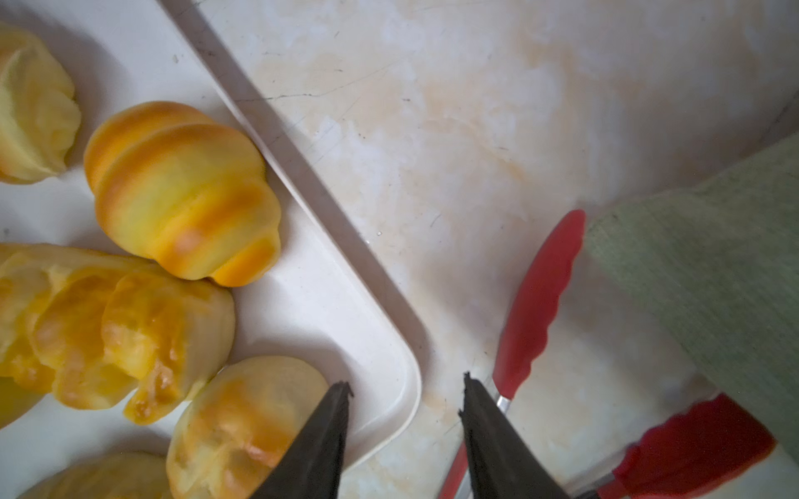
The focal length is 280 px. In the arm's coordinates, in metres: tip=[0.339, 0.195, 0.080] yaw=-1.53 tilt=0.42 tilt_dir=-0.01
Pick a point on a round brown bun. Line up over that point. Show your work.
Round brown bun: at (245, 416)
Where the gripper would land: (401, 336)
Gap right in the image ≈ -0.073 m
Gap up in the image ≈ -0.026 m
Image right, in the arm's axes = (cos(yaw), sin(yaw)) = (cos(-1.53), sin(-1.53)) = (0.041, -0.999)
Image up, in the arm's axes = (-sin(yaw), cos(yaw)) = (0.999, 0.041)
Move = gap right · image right + gap up · image up = -0.073 · (0.041, -0.999) + (-0.026) · (0.999, 0.041) = (-0.029, 0.072) m
Target = tip + move = (0.339, 0.195) + (-0.029, 0.072) = (0.310, 0.267) m
Distance to move = √((-0.029)² + 0.072²) = 0.078 m
Lined up before the move (within 0.02 m)? 0.078 ≥ 0.02, so no
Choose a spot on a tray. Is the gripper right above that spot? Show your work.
Tray: at (312, 314)
Where the gripper would land: (401, 336)
Gap right in the image ≈ -0.052 m
Gap up in the image ≈ 0.010 m
Image right, in the arm's axes = (cos(yaw), sin(yaw)) = (cos(-1.53), sin(-1.53)) = (0.041, -0.999)
Image up, in the arm's axes = (-sin(yaw), cos(yaw)) = (0.999, 0.041)
Move = gap right · image right + gap up · image up = -0.052 · (0.041, -0.999) + 0.010 · (0.999, 0.041) = (0.008, 0.052) m
Target = tip + move = (0.339, 0.195) + (0.008, 0.052) = (0.347, 0.247) m
Distance to move = √(0.008² + 0.052²) = 0.053 m
Lined up (within 0.02 m)? 0.053 ≥ 0.02, so no
